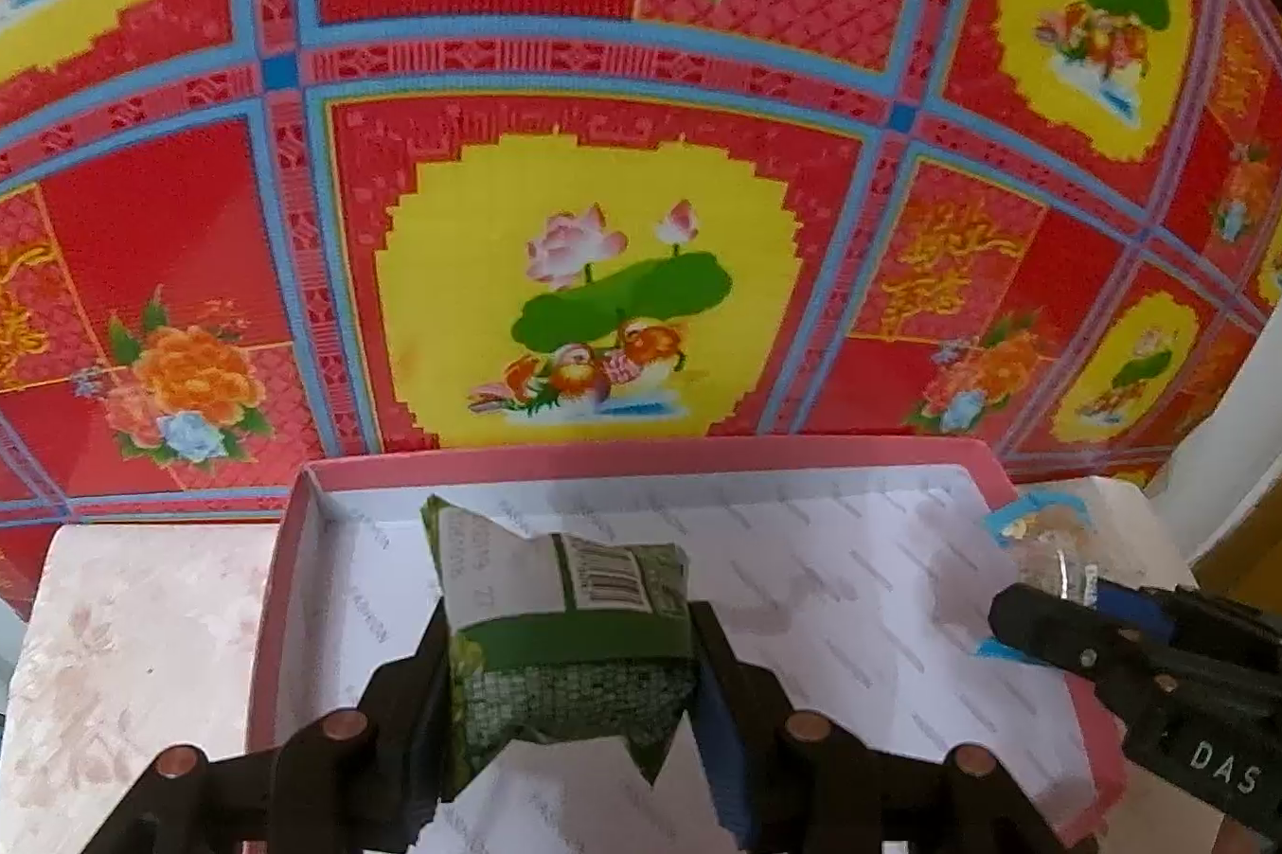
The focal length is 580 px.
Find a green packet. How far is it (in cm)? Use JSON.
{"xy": [570, 631], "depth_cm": 9.3}
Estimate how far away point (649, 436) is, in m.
0.197
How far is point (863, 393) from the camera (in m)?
0.193
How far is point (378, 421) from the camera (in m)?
0.174
